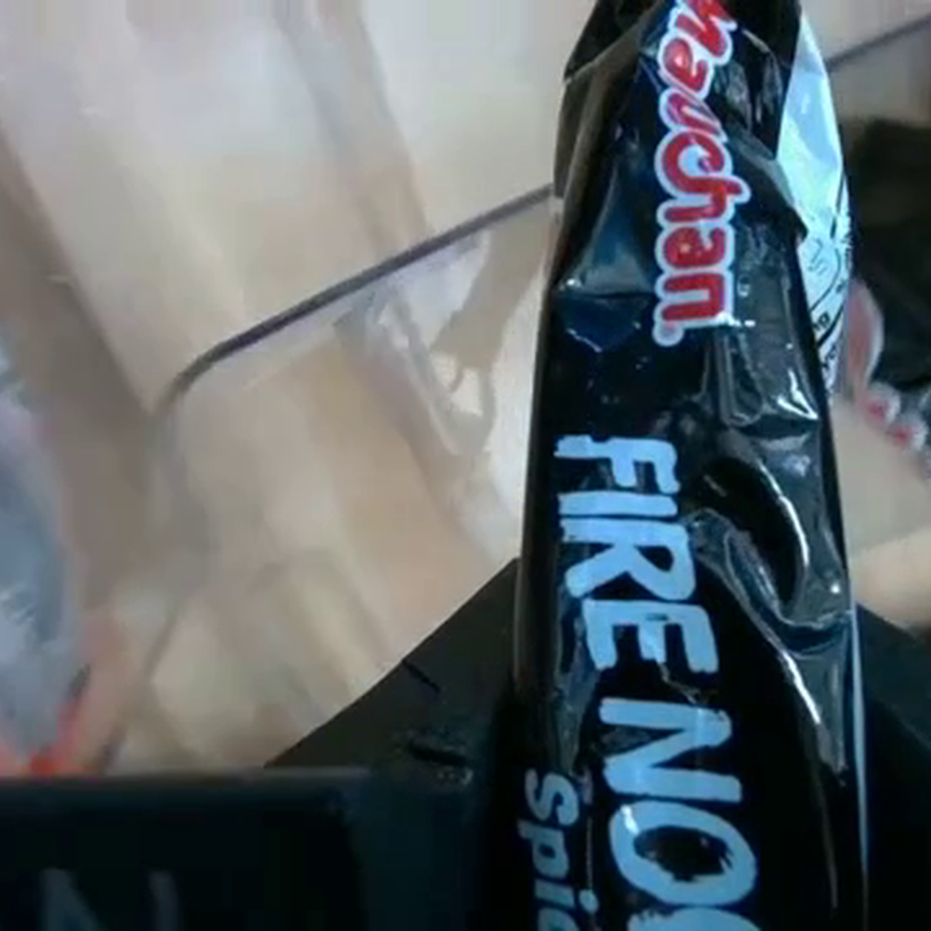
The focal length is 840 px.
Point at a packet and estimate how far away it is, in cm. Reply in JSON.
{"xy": [689, 790], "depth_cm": 5.6}
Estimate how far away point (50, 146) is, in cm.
22.0
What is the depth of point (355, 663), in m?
0.290
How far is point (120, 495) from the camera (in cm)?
26.1
